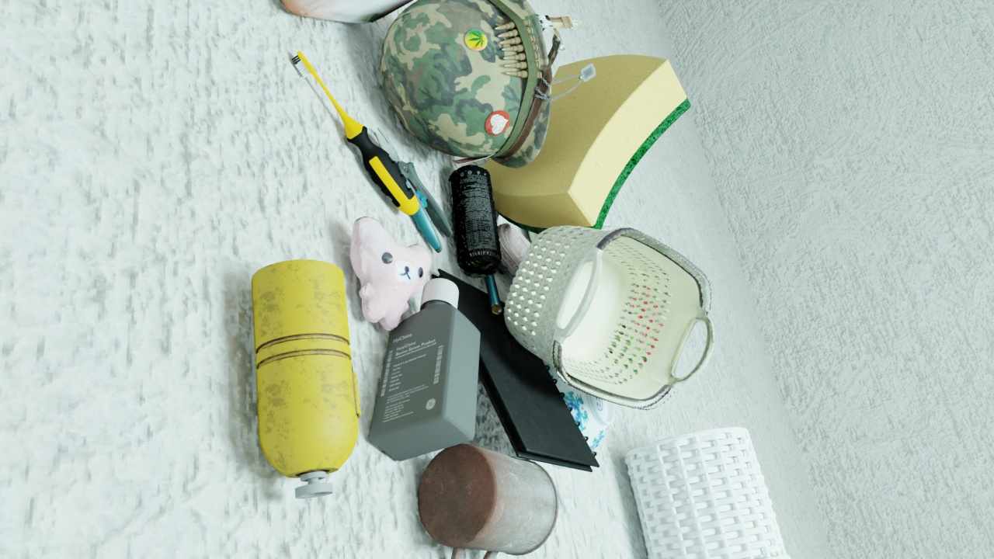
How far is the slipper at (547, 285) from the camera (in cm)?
95.9
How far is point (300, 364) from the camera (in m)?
0.485
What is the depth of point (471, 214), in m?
0.833
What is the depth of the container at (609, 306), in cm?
82.1
